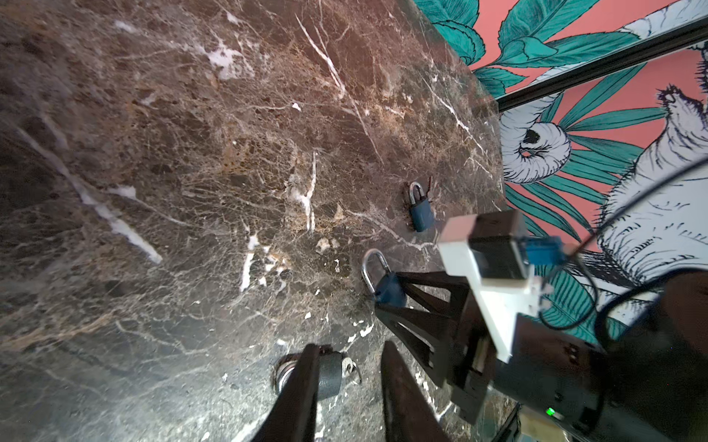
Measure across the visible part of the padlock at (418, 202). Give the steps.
Actual span ≈ 6.4 cm
Edge pixels: (413, 181), (425, 229)
Span in the image = sqrt((425 - 413)^2 + (229 - 181)^2) = 49 px
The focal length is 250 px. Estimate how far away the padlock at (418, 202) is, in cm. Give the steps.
Distance = focal length * actual span / span in the image = 250 * 6.4 / 49 = 32.7 cm
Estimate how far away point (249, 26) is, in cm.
20.4
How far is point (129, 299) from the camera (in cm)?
14.0
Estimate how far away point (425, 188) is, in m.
0.38
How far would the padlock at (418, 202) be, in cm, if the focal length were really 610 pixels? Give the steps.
Distance = focal length * actual span / span in the image = 610 * 6.4 / 49 = 79.7 cm
